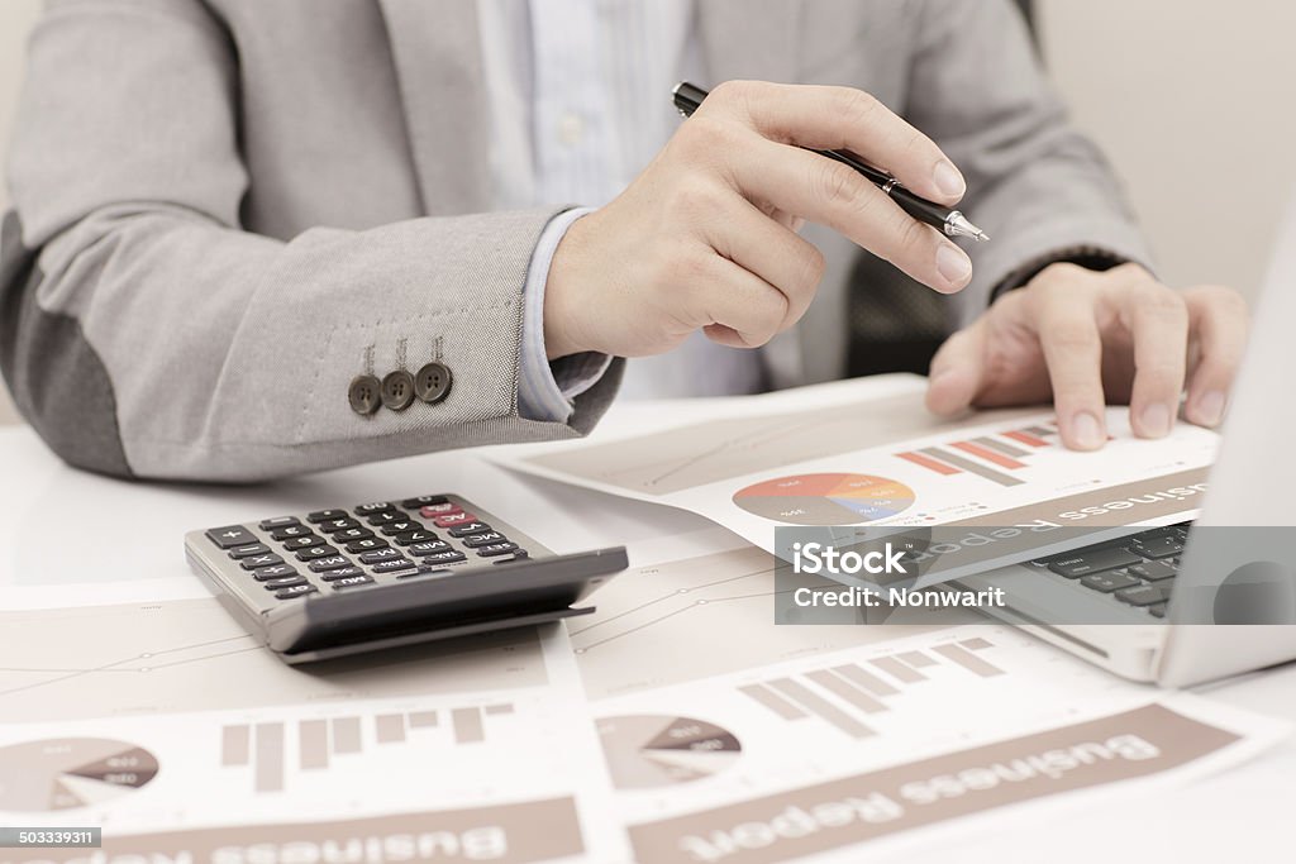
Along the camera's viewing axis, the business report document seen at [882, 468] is 69 cm out.
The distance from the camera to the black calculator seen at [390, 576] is 58 cm.
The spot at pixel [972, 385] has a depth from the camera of 78 cm.
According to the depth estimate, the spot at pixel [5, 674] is 55 cm from the camera.
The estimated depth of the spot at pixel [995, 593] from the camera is 57 cm.
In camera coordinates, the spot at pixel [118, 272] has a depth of 75 cm.
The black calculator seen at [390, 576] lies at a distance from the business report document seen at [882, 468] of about 21 cm.
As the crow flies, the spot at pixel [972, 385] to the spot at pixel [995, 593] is 22 cm.
